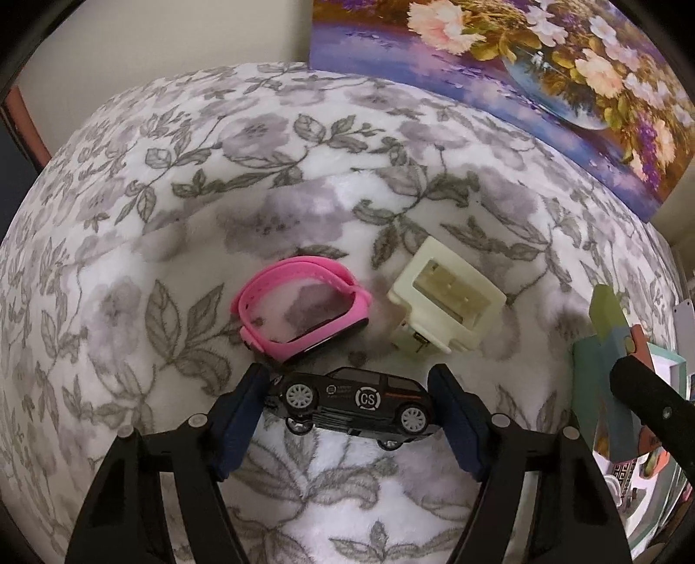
Q: Under 20 centimeters from the camera, the spot at (200,329)? Answer in JSON.
A: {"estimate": true}
Q: The spot at (191,93) or the spot at (437,146): which one is nearer the camera? Answer in JSON.
A: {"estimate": "spot at (437,146)"}
Q: What's the camera depth reading for the spot at (228,362)? In centimetres, please. Answer in JSON.
A: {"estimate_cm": 12.5}
Q: What's the depth to the spot at (179,202)? In centimetres, please. Answer in JSON.
A: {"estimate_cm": 15.9}
Q: Which of the two, the spot at (220,244) or the spot at (343,386), is further from the camera? Answer in JSON.
A: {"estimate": "spot at (220,244)"}
Q: Distance between the spot at (200,329) and the spot at (228,362) please
In centimetres, please. Answer in JSON.
A: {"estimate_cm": 2.5}
Q: For the log: distance between the spot at (437,146) and the spot at (220,244)? In centimetres, please. Answer in JSON.
A: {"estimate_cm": 18.7}
